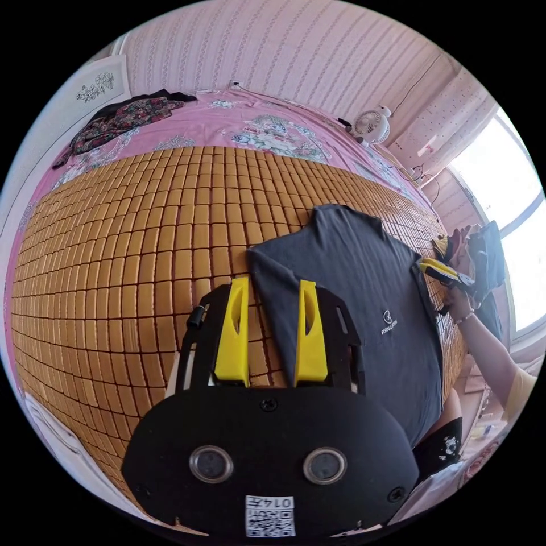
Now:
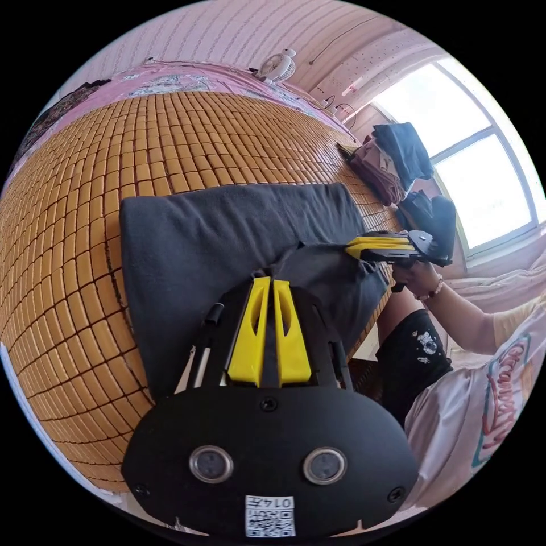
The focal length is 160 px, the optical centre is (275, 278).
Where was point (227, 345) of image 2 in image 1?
on the gripper
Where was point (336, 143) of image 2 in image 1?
[431, 239]
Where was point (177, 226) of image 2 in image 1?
hidden
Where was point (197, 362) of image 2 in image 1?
on the gripper
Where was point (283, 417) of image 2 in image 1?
on the gripper
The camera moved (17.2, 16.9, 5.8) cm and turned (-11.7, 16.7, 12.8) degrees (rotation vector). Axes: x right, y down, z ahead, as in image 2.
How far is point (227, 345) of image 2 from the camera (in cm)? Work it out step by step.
In image 1: it moves with the camera, so can't triangulate
Estimated depth: about 7.0 cm
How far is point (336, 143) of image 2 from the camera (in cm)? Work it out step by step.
In image 1: (431, 239)
Lens distortion: too large to triangulate
Estimated depth: about 48.1 cm
